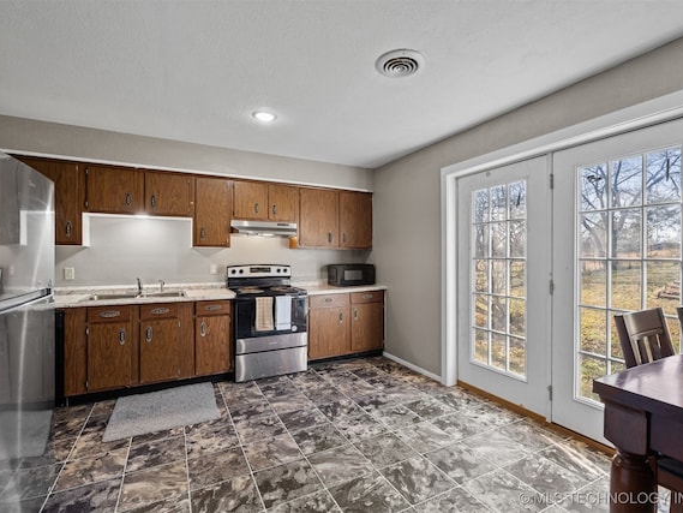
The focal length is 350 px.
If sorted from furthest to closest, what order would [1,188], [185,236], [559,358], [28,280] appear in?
[185,236], [559,358], [28,280], [1,188]

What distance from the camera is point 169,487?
1.98m

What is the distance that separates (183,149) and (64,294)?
1799 mm

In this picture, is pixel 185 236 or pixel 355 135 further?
pixel 185 236

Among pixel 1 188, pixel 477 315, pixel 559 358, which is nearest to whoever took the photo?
pixel 1 188

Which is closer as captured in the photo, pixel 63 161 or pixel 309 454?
pixel 309 454

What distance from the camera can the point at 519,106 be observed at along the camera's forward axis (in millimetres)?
2637

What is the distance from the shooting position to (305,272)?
4591 millimetres

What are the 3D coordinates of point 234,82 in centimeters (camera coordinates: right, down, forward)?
(-72, -118, 239)

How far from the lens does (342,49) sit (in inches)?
77.7

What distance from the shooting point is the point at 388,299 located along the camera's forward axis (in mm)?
4394

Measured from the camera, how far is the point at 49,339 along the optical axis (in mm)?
2200

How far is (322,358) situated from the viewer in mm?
4129

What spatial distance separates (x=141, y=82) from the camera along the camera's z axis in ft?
7.90

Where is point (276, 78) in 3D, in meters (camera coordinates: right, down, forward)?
(-0.42, -1.18, 2.33)

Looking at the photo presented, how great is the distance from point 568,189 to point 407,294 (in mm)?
2040

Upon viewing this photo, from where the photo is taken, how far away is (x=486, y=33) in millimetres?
1795

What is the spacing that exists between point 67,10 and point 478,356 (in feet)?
12.0

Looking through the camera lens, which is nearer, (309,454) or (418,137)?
(309,454)

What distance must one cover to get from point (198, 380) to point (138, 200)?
6.22ft

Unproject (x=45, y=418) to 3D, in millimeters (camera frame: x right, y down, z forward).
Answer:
(-1662, 911, 2025)

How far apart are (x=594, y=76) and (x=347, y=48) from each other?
1.60 m

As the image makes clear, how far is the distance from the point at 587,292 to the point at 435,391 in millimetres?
1600
